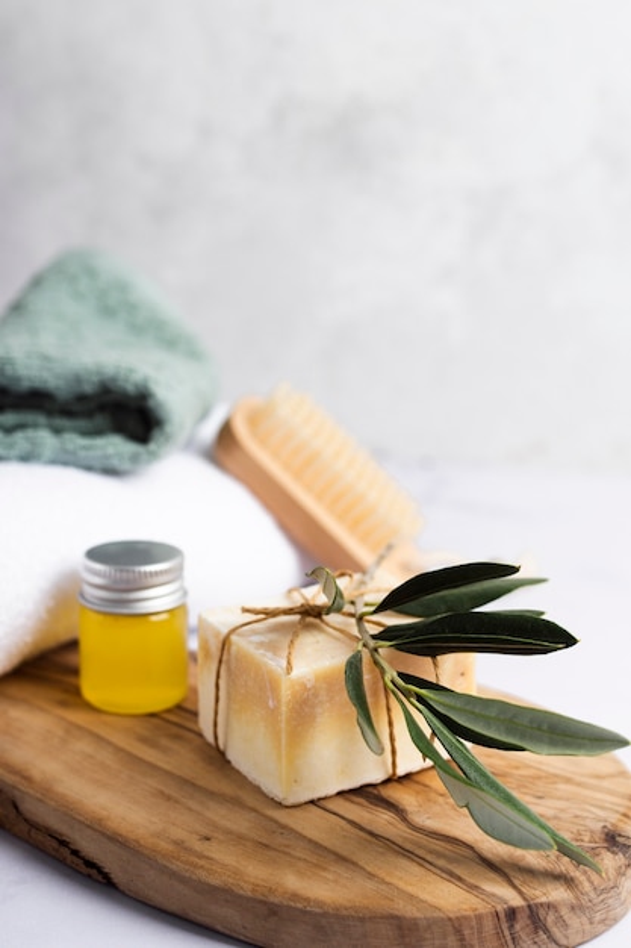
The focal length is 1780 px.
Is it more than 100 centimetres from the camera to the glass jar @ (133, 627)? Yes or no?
No.

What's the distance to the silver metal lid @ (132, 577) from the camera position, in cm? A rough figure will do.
Roughly 60 centimetres from the viewpoint.

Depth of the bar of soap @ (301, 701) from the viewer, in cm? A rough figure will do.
Looks like 54 centimetres.

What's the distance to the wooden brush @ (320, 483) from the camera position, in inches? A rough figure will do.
Looks like 29 inches.

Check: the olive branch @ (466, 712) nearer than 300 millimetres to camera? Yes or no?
No.

